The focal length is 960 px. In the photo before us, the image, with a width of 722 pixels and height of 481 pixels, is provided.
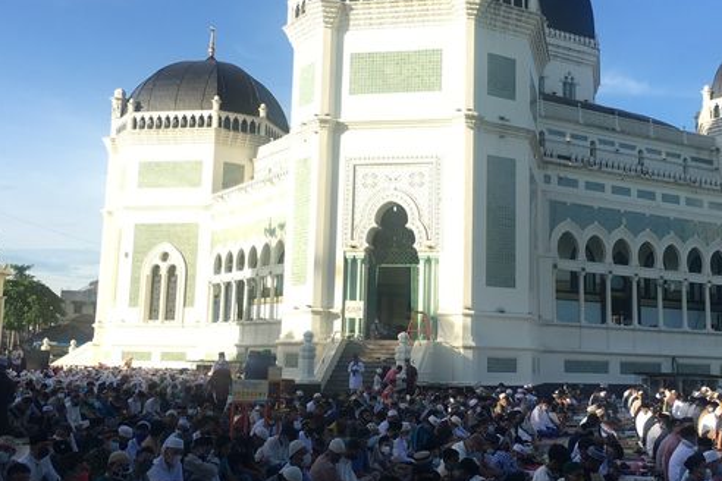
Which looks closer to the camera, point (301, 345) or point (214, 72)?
point (301, 345)

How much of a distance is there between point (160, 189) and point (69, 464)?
30.3 meters

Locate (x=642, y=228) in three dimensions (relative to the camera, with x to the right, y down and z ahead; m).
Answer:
(9.22, -0.41, 31.02)

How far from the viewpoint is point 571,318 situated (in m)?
29.4

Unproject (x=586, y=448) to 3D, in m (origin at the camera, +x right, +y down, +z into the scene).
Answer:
(2.65, 2.44, 11.25)

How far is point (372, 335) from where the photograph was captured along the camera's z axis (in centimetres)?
2556

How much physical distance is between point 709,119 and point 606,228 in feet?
29.7

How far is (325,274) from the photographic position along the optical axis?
25418 mm

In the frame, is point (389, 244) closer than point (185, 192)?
Yes

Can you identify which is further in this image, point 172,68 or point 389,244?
point 172,68

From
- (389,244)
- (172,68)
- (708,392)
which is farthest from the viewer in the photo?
(172,68)

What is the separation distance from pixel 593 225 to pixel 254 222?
443 inches

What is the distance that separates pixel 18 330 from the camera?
70737 millimetres

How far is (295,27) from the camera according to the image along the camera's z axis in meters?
27.3

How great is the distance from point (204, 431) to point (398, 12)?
17.4 meters

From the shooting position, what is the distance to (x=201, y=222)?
119ft

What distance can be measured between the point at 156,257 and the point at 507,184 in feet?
54.5

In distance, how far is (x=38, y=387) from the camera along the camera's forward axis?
19.7 metres

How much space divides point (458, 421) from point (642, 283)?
18.4 m

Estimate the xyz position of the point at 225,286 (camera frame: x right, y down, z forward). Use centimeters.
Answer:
(-485, 164, 3458)

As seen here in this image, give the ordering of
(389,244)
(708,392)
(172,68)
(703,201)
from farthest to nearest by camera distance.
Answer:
(172,68), (703,201), (389,244), (708,392)

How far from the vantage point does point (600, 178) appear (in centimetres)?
3056

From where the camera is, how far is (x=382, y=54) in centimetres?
2595
